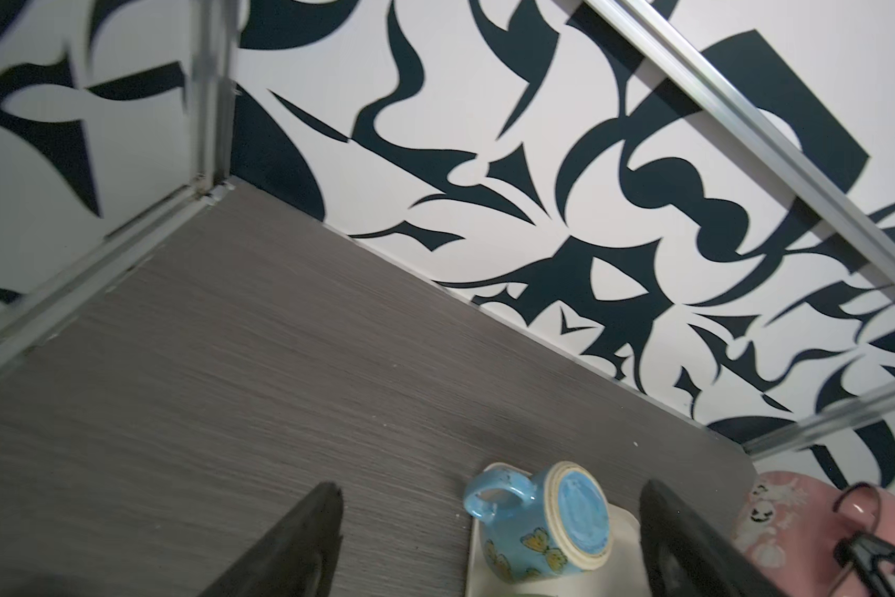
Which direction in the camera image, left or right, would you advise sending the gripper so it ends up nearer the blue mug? Right.
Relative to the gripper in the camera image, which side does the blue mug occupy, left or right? Right.
